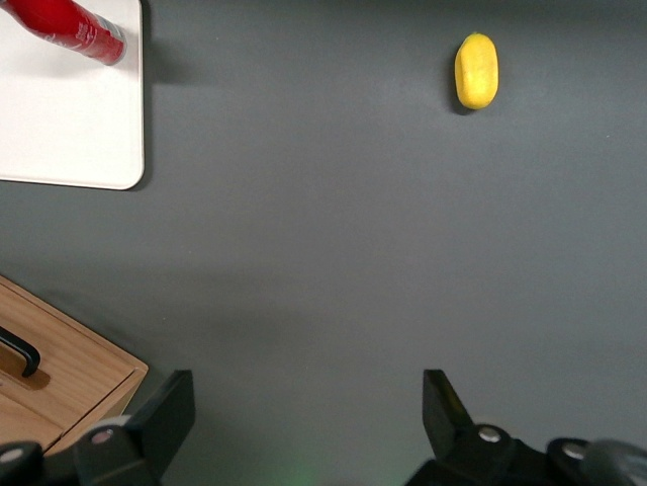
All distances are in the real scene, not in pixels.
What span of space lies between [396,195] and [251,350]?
1.020ft

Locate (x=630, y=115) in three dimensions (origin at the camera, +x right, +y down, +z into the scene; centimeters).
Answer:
(39.3, -16.6, 50.2)

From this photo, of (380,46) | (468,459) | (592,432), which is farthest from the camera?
(592,432)

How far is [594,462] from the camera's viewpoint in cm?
8.6

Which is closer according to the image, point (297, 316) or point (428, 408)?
point (428, 408)

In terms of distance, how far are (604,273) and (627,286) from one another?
3.9 cm

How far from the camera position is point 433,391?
12.1cm

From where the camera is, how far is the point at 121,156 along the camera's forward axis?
52.9 centimetres

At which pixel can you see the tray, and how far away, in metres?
(61, 133), 0.526 metres

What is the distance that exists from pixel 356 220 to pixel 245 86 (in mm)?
230

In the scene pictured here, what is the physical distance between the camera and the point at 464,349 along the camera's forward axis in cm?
57.2

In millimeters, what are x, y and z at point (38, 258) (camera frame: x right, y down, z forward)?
(-423, 22, 564)

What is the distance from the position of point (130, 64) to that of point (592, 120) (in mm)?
609

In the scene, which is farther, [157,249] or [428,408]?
[157,249]

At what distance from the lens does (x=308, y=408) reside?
598 mm

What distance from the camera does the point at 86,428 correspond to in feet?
1.470

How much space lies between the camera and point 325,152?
52.2 cm

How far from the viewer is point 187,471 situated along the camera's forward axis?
0.627 metres
